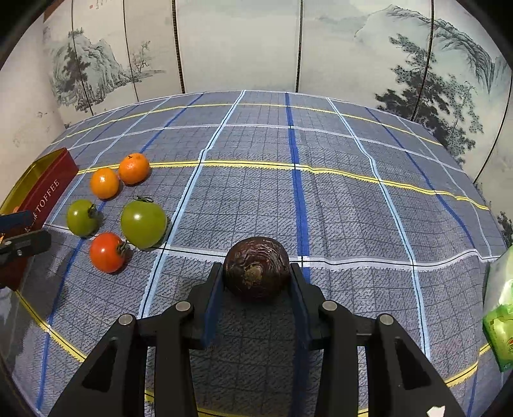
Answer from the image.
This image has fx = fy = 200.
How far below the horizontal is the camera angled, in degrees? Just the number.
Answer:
48
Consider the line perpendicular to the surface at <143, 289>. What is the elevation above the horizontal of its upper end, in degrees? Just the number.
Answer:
90
